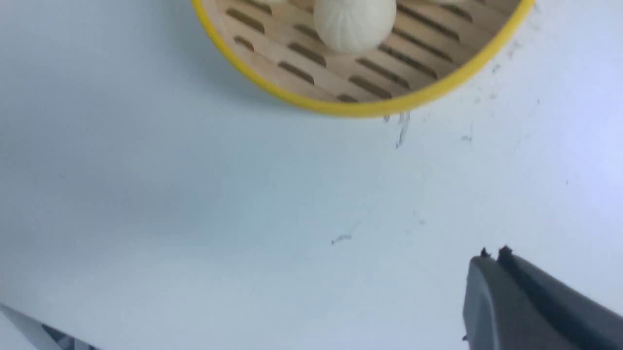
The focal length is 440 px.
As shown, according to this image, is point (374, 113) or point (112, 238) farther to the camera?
point (112, 238)

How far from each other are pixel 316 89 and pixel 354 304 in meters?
0.167

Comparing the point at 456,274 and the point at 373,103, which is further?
the point at 456,274

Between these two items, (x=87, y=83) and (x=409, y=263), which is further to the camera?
(x=87, y=83)

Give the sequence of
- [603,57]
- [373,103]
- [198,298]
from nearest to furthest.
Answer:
[373,103]
[603,57]
[198,298]

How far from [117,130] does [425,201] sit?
0.260 metres

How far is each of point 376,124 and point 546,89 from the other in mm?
116

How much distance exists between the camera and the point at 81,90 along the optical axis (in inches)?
14.94

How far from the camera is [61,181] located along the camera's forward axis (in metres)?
0.393

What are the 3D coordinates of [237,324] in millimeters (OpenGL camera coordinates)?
(-69, -119, -369)

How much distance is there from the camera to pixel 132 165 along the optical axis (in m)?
0.375

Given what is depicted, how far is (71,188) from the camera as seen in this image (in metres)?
0.391

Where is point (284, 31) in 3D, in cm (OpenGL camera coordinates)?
(-2.6, 10.5, -30.7)

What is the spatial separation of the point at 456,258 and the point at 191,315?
22.5 cm

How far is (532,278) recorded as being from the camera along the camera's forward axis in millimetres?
96

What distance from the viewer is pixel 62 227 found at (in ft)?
1.305

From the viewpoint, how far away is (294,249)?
35.1 cm

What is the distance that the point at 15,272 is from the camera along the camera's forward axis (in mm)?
414

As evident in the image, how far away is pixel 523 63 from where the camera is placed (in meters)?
0.302

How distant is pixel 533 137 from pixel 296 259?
0.196 m

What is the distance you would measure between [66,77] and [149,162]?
10.6cm

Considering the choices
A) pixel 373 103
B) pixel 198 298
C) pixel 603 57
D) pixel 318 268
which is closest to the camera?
pixel 373 103

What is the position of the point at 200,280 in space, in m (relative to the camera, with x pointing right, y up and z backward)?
(-0.101, -0.082, -0.372)
